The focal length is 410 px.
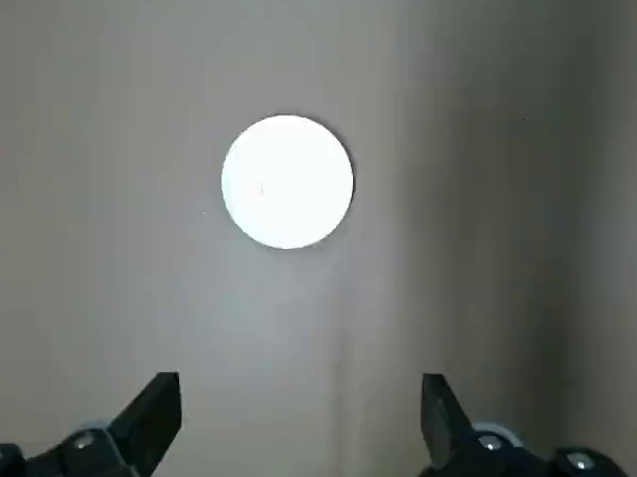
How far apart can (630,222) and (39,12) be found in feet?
2.925

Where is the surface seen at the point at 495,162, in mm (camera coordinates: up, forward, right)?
(107, 578, 250)

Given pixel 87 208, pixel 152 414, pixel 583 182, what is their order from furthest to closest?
pixel 87 208 > pixel 583 182 > pixel 152 414

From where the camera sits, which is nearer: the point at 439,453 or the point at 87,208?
the point at 439,453

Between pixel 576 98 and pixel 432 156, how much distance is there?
0.209 meters

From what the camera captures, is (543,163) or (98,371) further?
(98,371)

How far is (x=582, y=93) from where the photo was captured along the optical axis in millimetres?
559

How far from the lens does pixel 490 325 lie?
60.6cm

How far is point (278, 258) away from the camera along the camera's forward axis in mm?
614

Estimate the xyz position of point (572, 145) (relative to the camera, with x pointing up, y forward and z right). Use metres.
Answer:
(0.130, 0.568, 0.356)

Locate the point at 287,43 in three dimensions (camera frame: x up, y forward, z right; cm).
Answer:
(27.1, 57.7, -4.3)

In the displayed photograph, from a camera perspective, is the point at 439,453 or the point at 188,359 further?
the point at 188,359

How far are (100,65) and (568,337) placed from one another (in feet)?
2.603

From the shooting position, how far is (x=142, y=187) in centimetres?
61.4

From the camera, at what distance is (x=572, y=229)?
1.909ft

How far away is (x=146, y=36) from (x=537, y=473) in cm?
66.9

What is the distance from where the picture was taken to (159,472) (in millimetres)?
667

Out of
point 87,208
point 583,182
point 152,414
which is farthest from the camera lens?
point 87,208

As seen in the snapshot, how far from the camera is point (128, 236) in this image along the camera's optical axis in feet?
2.046

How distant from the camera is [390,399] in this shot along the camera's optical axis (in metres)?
0.628

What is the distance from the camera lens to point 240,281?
0.622m

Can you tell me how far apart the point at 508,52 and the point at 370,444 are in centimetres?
61.2

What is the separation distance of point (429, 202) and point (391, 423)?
0.346m
